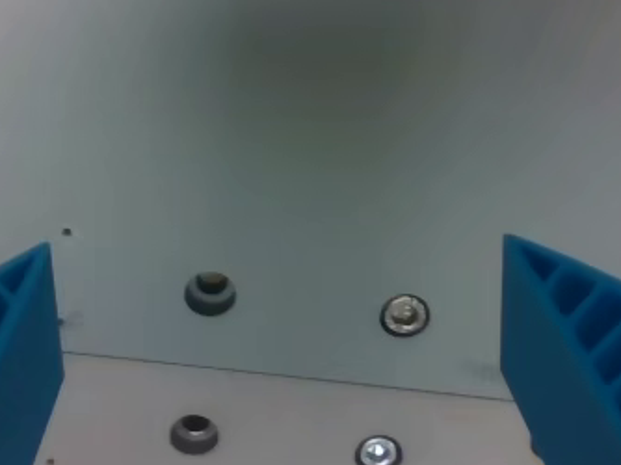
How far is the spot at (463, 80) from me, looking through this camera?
372 millimetres
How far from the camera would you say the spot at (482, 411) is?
426 millimetres
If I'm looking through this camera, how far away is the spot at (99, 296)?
402 millimetres
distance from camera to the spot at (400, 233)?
396 millimetres
